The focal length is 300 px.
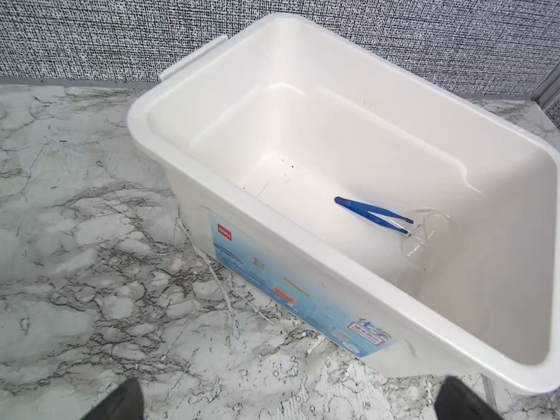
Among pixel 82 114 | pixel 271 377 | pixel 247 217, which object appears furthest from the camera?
pixel 82 114

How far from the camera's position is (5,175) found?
380 mm

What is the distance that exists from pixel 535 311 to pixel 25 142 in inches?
22.36

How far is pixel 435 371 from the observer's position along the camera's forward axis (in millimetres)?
221

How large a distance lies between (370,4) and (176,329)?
0.545m

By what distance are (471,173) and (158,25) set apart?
48.5 cm

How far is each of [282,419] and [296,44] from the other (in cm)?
36.5

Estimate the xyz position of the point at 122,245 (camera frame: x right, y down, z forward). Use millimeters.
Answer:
(-180, 39, 352)

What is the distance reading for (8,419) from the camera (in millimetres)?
255

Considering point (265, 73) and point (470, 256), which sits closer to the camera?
point (470, 256)

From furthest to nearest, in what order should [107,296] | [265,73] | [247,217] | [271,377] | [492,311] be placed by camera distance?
[265,73]
[107,296]
[271,377]
[492,311]
[247,217]

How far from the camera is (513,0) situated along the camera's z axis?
0.543 meters

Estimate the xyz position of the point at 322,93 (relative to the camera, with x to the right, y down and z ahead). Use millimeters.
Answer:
(52, -129, 365)

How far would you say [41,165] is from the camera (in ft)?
1.294

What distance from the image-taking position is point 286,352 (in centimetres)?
31.3

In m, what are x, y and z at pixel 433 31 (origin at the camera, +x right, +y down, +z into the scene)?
(0.285, -0.308, 0.564)

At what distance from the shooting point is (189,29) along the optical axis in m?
0.498

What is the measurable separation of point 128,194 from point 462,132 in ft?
1.280

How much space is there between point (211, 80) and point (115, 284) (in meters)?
0.222

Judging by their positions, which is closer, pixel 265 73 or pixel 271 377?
pixel 271 377

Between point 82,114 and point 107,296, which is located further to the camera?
point 82,114

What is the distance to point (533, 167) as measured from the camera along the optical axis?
0.926 feet

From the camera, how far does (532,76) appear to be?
0.671m
